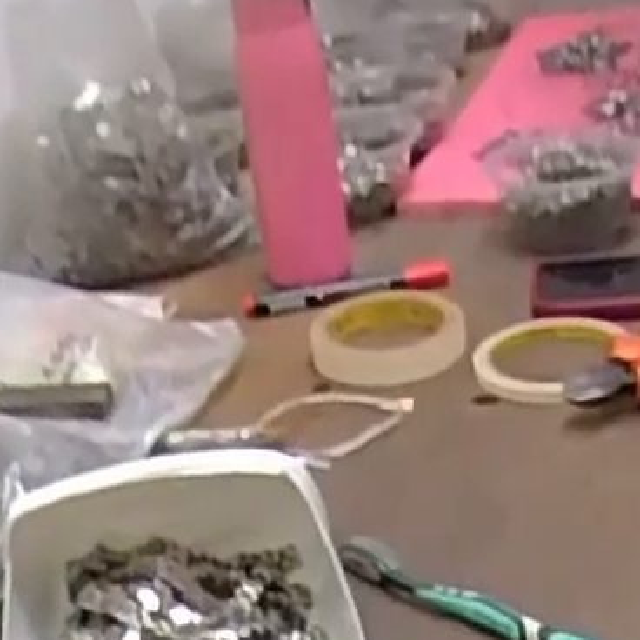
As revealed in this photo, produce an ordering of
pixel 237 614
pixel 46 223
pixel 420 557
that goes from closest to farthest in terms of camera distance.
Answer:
pixel 237 614, pixel 420 557, pixel 46 223

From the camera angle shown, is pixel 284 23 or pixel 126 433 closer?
pixel 126 433

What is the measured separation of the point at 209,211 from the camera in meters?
1.06

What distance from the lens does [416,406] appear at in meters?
0.82

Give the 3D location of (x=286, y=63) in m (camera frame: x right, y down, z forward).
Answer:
(-0.025, -0.182, 0.997)

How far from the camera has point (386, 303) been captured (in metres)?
0.93

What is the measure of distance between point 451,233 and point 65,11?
351 mm

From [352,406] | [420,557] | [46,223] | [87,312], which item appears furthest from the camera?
[46,223]

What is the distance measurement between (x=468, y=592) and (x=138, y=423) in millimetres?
264

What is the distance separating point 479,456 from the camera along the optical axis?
2.488 ft

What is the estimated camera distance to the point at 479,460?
0.75 m

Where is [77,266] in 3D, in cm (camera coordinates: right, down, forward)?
(-18.4, -4.0, 104.0)

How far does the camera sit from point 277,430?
79.2 centimetres

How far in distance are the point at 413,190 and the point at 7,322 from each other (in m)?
0.36

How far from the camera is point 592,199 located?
995 mm

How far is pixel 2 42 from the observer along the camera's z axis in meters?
0.98

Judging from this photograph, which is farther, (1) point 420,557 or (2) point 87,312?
(2) point 87,312

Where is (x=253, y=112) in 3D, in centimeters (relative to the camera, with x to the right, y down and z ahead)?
(-5.0, -15.2, 102.7)

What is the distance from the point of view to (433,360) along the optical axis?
85.8cm

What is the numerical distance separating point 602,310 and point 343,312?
0.17 m

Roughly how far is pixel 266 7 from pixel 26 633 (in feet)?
1.66

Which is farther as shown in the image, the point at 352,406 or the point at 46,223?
the point at 46,223

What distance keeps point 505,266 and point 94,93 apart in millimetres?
333
